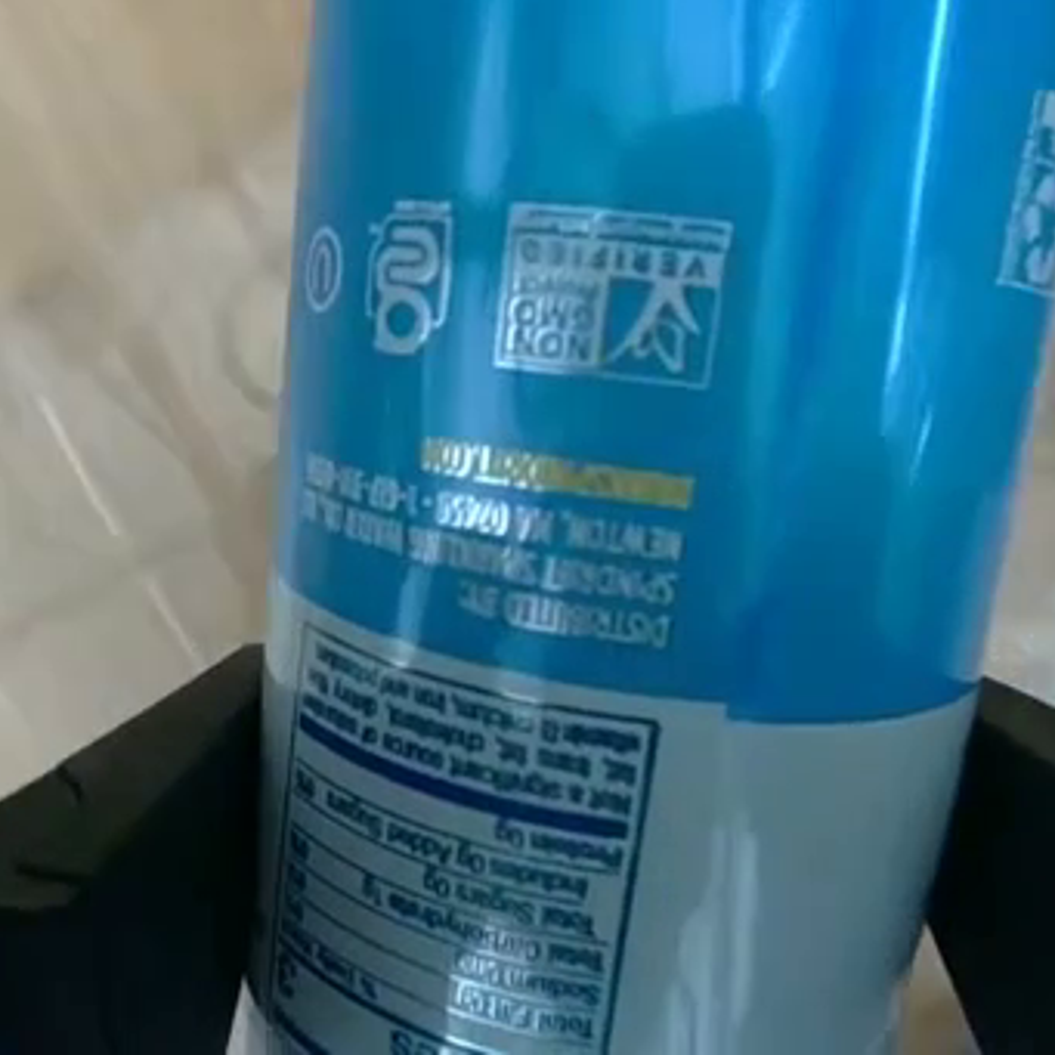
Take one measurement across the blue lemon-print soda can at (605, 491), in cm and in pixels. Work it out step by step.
True size ≈ 5.5 cm
Endpoints: (282, 471), (1008, 518)
Apparent size = √((1008 − 282)² + (518 − 471)²) = 728 px
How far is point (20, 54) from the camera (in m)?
0.15
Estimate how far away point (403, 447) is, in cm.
6.9
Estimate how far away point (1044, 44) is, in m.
0.06
